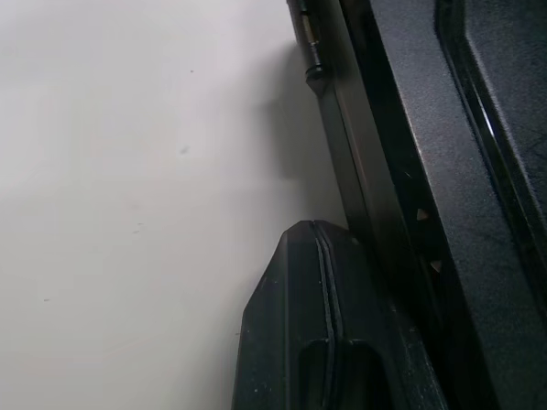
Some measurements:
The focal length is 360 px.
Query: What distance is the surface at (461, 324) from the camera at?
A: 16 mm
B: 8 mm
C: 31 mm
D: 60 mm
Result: D: 60 mm
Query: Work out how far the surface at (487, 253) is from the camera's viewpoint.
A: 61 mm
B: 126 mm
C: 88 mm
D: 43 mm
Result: A: 61 mm
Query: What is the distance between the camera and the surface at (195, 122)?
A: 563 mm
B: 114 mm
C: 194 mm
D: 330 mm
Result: B: 114 mm
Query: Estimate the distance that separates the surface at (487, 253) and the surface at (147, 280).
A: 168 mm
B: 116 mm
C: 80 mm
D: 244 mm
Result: C: 80 mm
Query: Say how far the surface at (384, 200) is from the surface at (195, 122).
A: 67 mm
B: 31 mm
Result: A: 67 mm
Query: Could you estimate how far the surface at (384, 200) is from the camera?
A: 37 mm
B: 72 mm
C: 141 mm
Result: B: 72 mm
